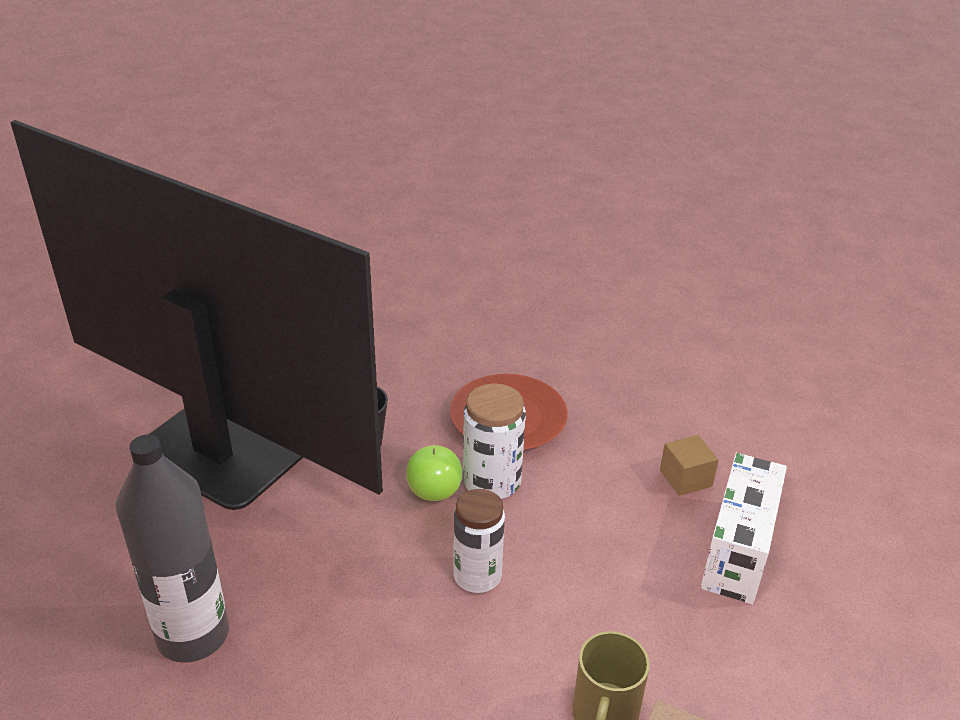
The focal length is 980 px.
Input: What does the bottle measure across? I need it in m. Leave out the unit.
Output: 0.09
Input: Along whichever side is longest, how long is the box at (744, 528)? I need it in m. Leave out the unit.
Output: 0.19
Input: Depth-wise, the box at (744, 528) or the bottle: which comes first?
Output: bottle
Input: To grasp the cube at (688, 465), what opening width is needed? I need it in m. Leave out the unit.
Output: 0.08
Input: Would the box at (744, 528) make it through a 0.03 meters-wide passage?
Output: nope
